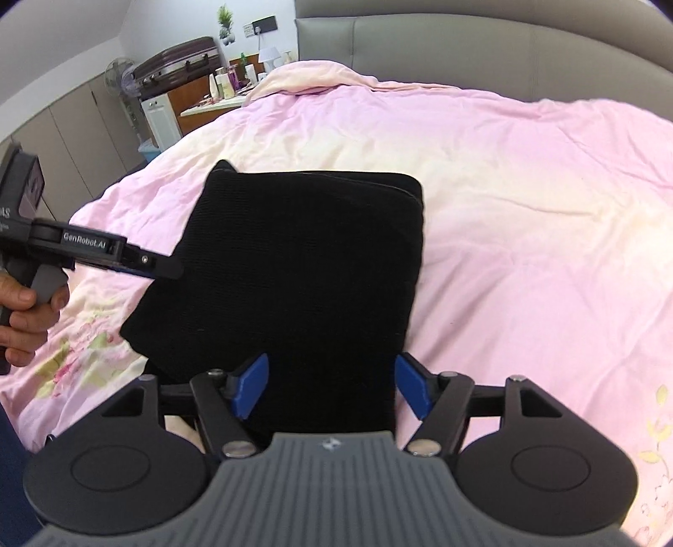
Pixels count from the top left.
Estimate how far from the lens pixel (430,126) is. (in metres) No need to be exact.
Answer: 0.53 m.
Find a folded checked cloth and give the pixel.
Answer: I don't see the folded checked cloth anywhere in the frame.
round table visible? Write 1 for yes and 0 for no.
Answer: 0
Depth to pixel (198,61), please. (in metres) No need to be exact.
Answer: 1.43 m.
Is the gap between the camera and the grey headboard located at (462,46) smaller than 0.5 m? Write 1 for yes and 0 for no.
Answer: 0
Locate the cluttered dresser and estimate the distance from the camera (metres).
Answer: (202,90), 1.52 m
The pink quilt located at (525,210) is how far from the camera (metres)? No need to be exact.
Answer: 0.35 m.
